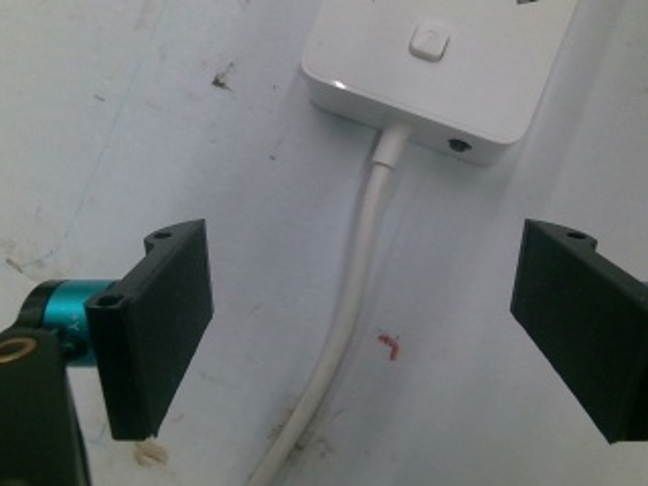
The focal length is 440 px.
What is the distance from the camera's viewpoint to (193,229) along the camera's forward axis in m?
0.10

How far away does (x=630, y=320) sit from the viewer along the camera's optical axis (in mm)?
72

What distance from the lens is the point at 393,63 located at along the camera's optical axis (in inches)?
6.23

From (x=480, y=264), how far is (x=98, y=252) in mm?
165

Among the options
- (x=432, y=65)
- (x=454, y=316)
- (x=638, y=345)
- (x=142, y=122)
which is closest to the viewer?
(x=638, y=345)

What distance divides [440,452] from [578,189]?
11.9cm

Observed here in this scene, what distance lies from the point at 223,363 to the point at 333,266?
0.203ft

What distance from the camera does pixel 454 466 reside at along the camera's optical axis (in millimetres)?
173

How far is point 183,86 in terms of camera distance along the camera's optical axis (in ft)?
0.65

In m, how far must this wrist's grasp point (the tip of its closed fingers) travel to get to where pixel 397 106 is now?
0.07

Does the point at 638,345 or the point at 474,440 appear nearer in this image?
the point at 638,345

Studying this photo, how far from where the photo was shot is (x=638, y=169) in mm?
174

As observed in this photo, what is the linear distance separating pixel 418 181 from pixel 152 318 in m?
0.13

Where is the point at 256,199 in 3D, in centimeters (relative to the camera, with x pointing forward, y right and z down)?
(19.0, -2.9, -1.9)

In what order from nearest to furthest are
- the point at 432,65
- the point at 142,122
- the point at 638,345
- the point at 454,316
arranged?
1. the point at 638,345
2. the point at 432,65
3. the point at 454,316
4. the point at 142,122

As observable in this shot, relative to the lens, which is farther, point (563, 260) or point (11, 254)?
point (11, 254)

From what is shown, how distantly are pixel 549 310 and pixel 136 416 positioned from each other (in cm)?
8.6

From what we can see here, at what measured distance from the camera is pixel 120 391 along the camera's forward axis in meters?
0.07

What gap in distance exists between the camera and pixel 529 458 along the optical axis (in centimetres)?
17.0

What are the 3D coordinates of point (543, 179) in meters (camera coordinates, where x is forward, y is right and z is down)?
(0.177, 0.089, -0.026)

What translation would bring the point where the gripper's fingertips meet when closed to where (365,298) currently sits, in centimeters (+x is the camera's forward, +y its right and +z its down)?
(6.8, 0.7, 1.5)

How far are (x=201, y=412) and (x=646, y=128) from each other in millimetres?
216

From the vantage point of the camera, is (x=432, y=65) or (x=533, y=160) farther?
(x=533, y=160)

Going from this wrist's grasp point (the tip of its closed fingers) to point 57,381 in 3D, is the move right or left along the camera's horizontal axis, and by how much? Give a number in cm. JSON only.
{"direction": "left", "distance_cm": 4.5}

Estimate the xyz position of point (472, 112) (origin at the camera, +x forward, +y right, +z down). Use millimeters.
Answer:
(154, 52, -46)

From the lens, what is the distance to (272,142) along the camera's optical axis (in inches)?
7.52

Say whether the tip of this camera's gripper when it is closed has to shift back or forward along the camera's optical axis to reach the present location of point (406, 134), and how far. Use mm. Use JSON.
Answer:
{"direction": "forward", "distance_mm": 55}
